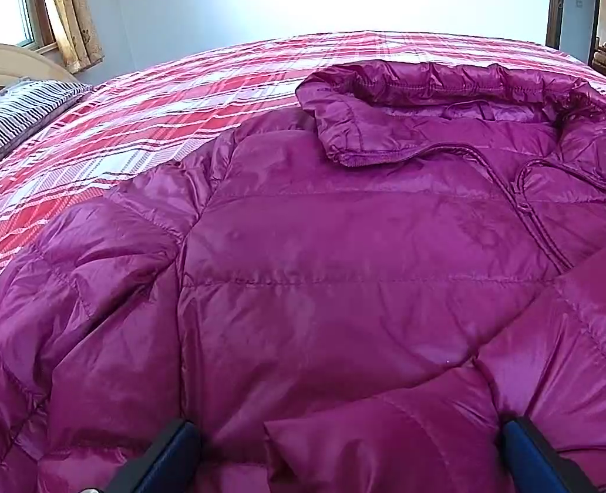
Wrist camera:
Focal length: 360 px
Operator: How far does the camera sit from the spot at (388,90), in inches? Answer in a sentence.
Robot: The spot at (388,90) has a depth from the camera of 9.4 inches.
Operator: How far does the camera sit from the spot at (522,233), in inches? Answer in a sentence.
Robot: The spot at (522,233) has a depth from the camera of 5.5 inches.
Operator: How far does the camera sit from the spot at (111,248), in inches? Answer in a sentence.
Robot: The spot at (111,248) has a depth from the camera of 6.1 inches.
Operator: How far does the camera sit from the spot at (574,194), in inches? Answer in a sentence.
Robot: The spot at (574,194) has a depth from the camera of 6.5 inches.
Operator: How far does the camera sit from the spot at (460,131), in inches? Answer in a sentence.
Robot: The spot at (460,131) has a depth from the camera of 9.1 inches.
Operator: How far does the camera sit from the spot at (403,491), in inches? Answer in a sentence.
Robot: The spot at (403,491) has a depth from the camera of 2.5 inches.
